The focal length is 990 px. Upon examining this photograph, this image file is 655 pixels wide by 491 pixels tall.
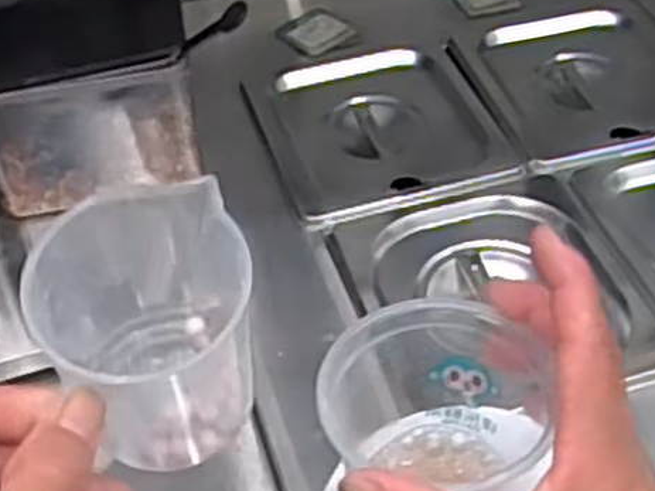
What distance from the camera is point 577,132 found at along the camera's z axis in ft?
2.280

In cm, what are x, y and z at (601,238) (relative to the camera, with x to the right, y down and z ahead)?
(17.4, -0.4, 62.2)

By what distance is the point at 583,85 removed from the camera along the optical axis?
0.735 metres

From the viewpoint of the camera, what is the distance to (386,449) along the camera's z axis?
421mm

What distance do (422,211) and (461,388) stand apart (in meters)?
0.218

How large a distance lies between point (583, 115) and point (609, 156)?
0.058 metres

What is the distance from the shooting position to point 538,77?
74.1cm

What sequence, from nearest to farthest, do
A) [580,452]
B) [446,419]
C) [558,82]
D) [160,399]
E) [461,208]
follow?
[580,452] → [160,399] → [446,419] → [461,208] → [558,82]

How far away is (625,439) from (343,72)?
1.556 ft

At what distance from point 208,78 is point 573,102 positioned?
0.271 m

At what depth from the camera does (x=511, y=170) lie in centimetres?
66.3

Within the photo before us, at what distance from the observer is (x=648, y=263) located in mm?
614

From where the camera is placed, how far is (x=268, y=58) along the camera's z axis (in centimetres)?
75.7

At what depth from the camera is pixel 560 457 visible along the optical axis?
31.1 centimetres

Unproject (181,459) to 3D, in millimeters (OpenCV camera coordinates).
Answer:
(-56, 81, 378)

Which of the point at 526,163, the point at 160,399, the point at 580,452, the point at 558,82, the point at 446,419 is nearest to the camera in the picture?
the point at 580,452

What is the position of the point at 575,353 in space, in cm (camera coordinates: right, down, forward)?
(8.0, 3.5, 31.9)

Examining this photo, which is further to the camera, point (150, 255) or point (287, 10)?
point (287, 10)

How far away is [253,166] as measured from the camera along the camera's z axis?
0.683 m

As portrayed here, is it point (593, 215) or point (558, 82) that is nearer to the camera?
point (593, 215)

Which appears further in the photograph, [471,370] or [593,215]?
[593,215]

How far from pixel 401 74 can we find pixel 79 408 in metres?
0.480

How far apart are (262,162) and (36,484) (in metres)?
0.425
